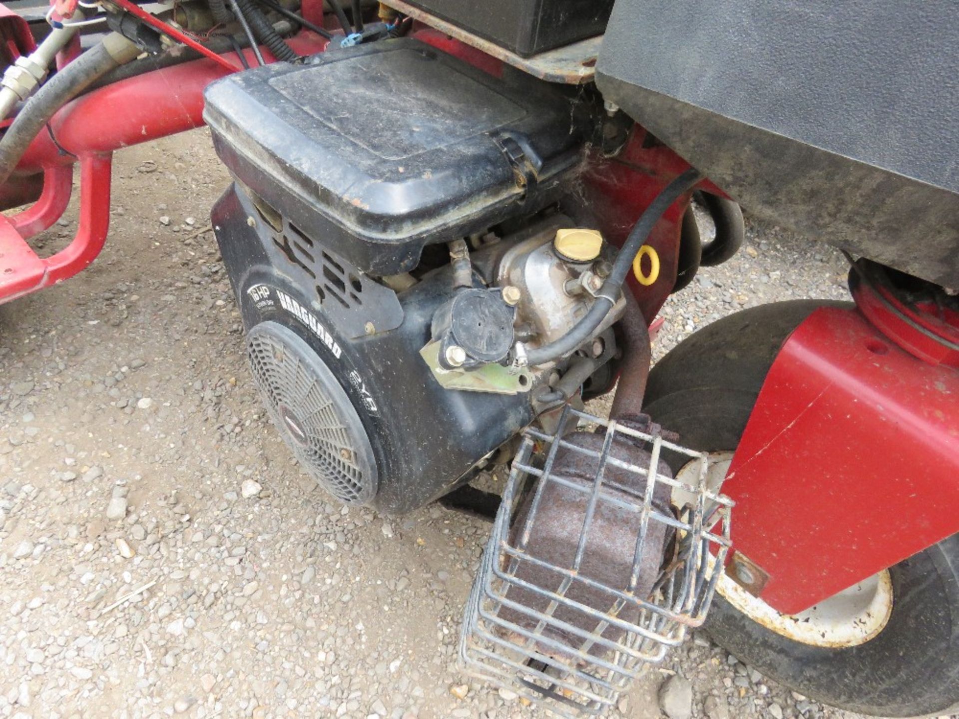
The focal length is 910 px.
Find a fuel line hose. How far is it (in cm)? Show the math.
Location: (617, 273)
Endpoints: (534, 365), (694, 168)
Span in pixels = √((694 − 534)² + (365 − 168)²) = 254 px
Real span ≈ 21.7 cm
Depth = focal length × real span ÷ span in pixels = 910 × 21.7 ÷ 254 = 77.7 cm
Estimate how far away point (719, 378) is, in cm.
96.6
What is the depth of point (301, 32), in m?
1.122
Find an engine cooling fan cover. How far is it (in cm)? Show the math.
Location: (311, 411)
Endpoints: (260, 323), (367, 502)
Span in pixels = √((367 − 260)² + (502 − 323)²) = 209 px
Real span ≈ 21.1 cm
Depth = focal length × real span ÷ span in pixels = 910 × 21.1 ÷ 209 = 91.9 cm
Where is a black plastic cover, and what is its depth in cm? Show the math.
Location: (393, 146)
Endpoints: (215, 137), (580, 157)
Span in pixels = √((580 − 215)² + (157 − 137)²) = 366 px
Real span ≈ 31.1 cm
Depth = focal length × real span ÷ span in pixels = 910 × 31.1 ÷ 366 = 77.3 cm
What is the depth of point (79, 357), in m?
1.326
